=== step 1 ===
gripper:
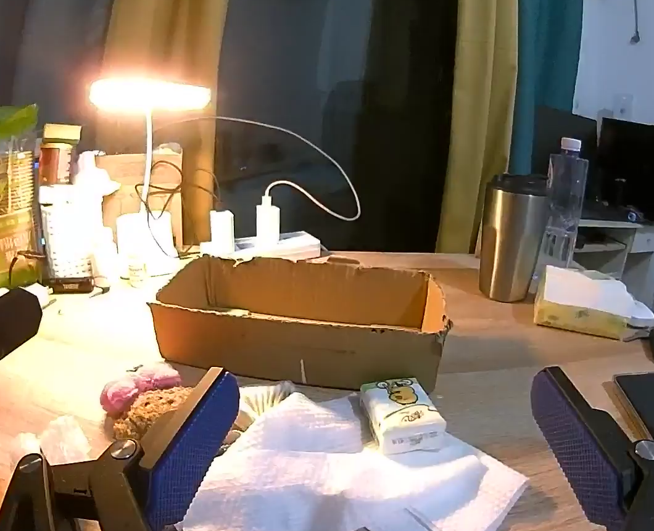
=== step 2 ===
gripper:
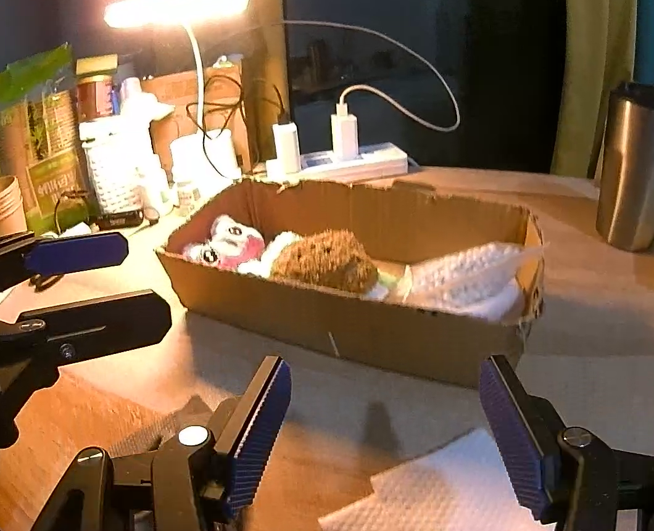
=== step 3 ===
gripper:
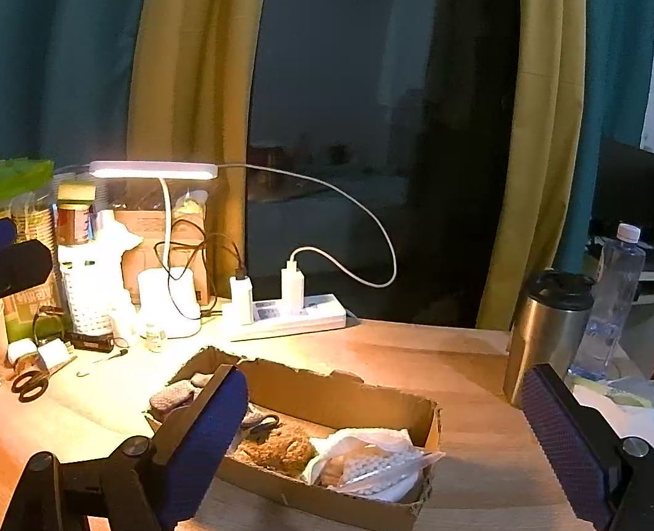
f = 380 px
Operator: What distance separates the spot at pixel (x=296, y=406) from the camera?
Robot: 0.394 metres.
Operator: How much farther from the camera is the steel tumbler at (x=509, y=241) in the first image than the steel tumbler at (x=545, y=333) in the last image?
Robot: 0.081 metres.
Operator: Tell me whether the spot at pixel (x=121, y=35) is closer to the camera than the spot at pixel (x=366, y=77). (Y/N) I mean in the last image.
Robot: Y.
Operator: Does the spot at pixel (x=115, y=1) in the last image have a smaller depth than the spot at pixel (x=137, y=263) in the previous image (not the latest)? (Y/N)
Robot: N.
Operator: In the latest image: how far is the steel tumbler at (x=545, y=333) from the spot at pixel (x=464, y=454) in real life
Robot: 0.158 metres.
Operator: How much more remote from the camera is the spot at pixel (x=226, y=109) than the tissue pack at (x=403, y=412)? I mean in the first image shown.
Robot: 0.629 metres.
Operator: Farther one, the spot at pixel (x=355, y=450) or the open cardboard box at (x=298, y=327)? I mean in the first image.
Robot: The open cardboard box at (x=298, y=327).
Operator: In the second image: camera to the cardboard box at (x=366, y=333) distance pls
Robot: 0.213 metres.
